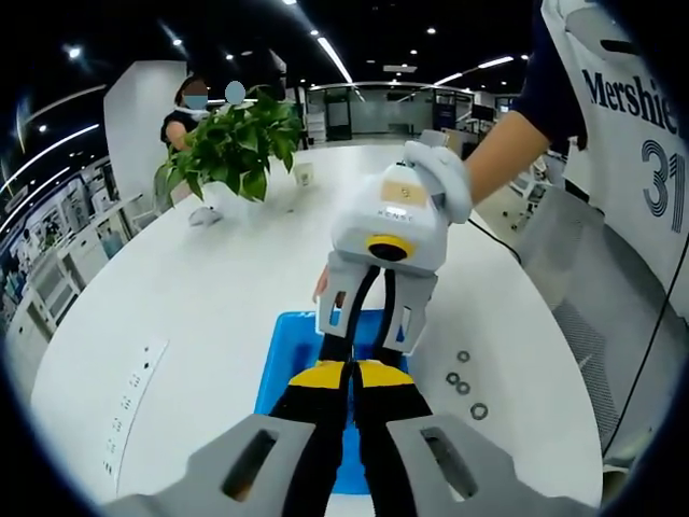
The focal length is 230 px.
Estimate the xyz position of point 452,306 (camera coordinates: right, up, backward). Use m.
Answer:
(0.141, -0.064, -0.277)

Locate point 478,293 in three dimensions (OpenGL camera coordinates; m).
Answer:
(0.191, -0.051, -0.289)

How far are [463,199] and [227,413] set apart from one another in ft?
0.921

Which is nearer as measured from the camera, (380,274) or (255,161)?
(380,274)

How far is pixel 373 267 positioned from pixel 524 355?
8.88 inches

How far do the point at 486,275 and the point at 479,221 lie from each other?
0.208 metres

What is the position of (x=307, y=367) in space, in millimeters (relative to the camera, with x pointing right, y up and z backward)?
(-43, -117, -220)

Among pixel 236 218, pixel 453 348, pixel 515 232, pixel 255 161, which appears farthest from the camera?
pixel 515 232

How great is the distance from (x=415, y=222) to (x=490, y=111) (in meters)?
5.024

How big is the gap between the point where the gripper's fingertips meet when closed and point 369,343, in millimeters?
126

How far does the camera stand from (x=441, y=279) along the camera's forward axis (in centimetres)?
32.3

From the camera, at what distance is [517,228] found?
1823 mm

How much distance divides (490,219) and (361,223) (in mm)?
2489

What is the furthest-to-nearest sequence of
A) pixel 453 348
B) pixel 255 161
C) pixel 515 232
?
1. pixel 515 232
2. pixel 255 161
3. pixel 453 348

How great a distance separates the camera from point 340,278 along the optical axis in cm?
17.3

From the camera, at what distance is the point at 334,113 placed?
5309mm

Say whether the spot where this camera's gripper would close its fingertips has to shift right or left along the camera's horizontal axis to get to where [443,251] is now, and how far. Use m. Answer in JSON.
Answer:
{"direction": "right", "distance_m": 0.053}

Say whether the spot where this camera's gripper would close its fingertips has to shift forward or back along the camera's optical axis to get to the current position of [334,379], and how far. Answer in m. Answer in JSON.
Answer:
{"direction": "back", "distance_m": 0.024}

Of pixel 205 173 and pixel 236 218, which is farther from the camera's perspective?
pixel 236 218

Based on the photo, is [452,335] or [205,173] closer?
[452,335]

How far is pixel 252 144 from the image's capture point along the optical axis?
14.67 inches

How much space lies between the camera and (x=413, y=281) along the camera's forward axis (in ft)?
0.537

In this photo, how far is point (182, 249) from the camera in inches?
18.32

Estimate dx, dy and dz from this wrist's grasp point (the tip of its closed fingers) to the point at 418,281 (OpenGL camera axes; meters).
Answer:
(0.049, 0.041, -0.048)

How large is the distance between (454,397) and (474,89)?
6.929 m

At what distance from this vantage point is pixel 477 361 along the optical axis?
8.09 inches

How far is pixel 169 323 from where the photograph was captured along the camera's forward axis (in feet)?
0.885
